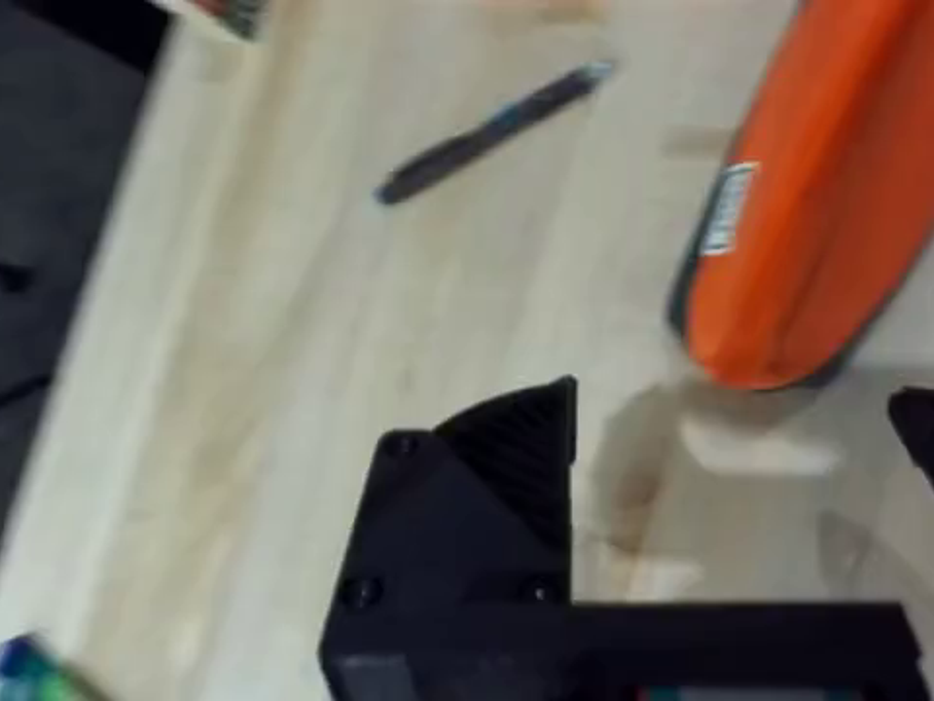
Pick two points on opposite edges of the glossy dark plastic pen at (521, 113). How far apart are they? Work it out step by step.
Physical size ≈ 14.3 cm
Opposite edges: (378, 197), (608, 63)
Apparent size = sqrt((608 - 378)^2 + (197 - 63)^2) = 266 px
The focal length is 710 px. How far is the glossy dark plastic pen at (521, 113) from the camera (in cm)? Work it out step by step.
Distance = focal length * physical size / apparent size = 710 * 14.3 / 266 = 38.2 cm
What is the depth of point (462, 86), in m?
0.39
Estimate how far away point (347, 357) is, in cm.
39.0
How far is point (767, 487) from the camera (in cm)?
30.5
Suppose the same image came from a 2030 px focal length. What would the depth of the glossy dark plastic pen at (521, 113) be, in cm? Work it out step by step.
Distance = focal length * physical size / apparent size = 2030 * 14.3 / 266 = 109.1 cm
